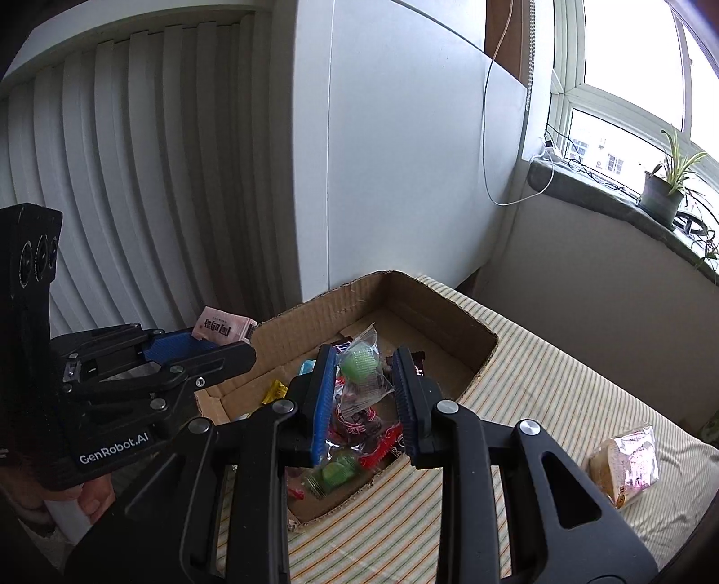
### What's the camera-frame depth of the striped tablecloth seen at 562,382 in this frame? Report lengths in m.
0.265 m

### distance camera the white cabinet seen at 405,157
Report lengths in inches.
11.7 in

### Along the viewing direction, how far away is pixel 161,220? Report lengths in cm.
25.3 cm

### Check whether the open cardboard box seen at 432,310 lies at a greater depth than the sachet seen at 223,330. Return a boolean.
true

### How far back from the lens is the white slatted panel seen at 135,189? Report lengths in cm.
21.4 cm

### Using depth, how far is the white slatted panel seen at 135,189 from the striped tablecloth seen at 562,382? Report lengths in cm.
55.2 cm

